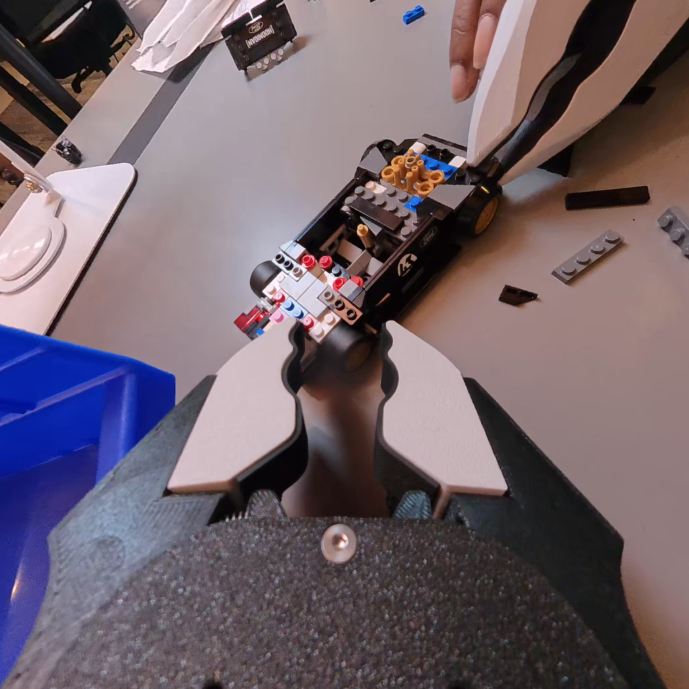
the point at 183,421 distance from viewpoint = 7.5 cm
the blue bin near 56,410 range from camera = 13.9 cm
3D dist the blue plate near 413,15 to the lego car near 380,238 = 23.9 cm
the worktop near 223,186 / the blue bin near 56,410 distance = 19.5 cm
the detached black roof panel near 259,43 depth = 27.3 cm
excess range of the worktop near 223,186 relative to the point at 85,483 = 6.8 cm
foreground pick, the blue plate near 413,15 vs the lego car near 380,238 = The lego car
the grey four-stud plate near 587,257 camera range = 13.3 cm
